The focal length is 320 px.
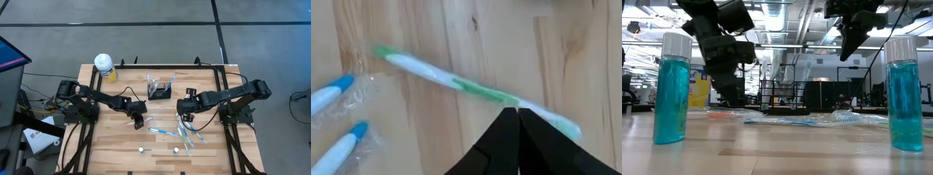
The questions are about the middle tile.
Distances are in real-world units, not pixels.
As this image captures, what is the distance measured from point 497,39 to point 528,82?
0.047m

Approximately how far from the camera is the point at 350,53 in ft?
0.748

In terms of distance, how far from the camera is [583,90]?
28.7 cm

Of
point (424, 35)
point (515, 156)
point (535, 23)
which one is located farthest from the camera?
point (535, 23)

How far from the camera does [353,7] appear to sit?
226 mm

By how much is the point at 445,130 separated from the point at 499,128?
16.9 centimetres

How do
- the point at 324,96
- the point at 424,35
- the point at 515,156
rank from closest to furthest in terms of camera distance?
the point at 515,156 → the point at 324,96 → the point at 424,35

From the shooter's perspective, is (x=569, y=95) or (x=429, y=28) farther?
(x=569, y=95)

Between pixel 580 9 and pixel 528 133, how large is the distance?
0.230 metres

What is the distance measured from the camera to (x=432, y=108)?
24.8cm

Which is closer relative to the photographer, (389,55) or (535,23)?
(389,55)

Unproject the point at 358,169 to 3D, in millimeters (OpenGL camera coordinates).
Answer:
(-77, -59, -236)

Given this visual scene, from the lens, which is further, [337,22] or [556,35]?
[556,35]

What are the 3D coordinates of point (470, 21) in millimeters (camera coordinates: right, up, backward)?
(3, 53, -251)

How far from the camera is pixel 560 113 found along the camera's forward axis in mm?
281

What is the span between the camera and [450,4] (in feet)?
0.805

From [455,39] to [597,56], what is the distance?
138 mm

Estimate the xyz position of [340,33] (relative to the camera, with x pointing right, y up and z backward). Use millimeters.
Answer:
(-88, 38, -225)

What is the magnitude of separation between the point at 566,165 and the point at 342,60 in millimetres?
197

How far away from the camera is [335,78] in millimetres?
227

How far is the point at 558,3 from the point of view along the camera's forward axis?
0.893ft

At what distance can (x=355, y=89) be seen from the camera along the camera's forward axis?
231 mm

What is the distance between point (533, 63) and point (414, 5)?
0.110m
